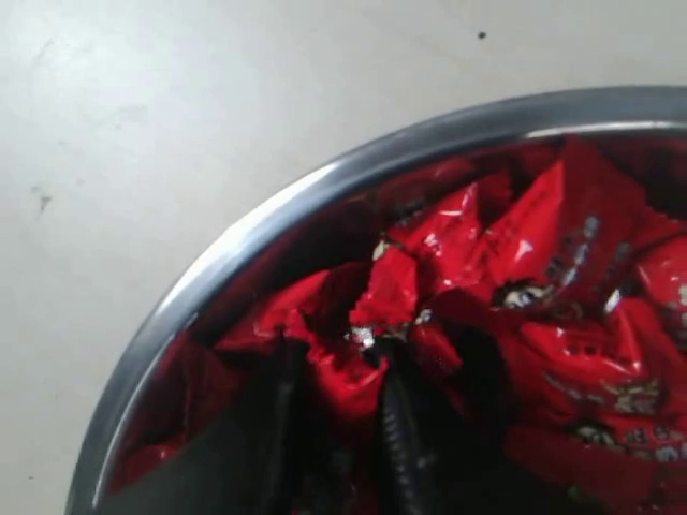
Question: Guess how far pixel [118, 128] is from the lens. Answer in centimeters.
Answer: 16.4 cm.

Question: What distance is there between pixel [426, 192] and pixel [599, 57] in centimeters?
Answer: 5.9 cm.

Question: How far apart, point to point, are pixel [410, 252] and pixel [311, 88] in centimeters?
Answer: 6.1 cm.

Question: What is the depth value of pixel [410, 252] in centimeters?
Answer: 11.3 cm.

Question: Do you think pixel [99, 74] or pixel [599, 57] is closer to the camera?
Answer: Pixel [599, 57].

